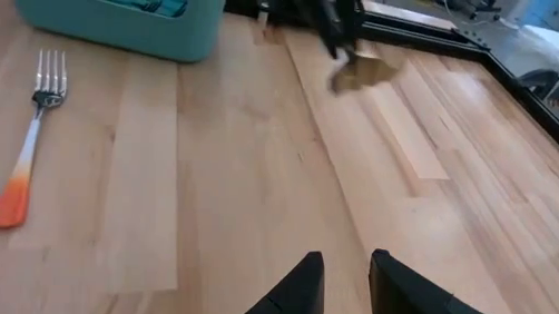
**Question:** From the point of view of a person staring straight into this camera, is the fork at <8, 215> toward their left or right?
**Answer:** right

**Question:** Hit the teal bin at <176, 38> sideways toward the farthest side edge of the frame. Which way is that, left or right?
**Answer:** right

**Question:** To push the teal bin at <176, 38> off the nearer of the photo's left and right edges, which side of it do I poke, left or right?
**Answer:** right

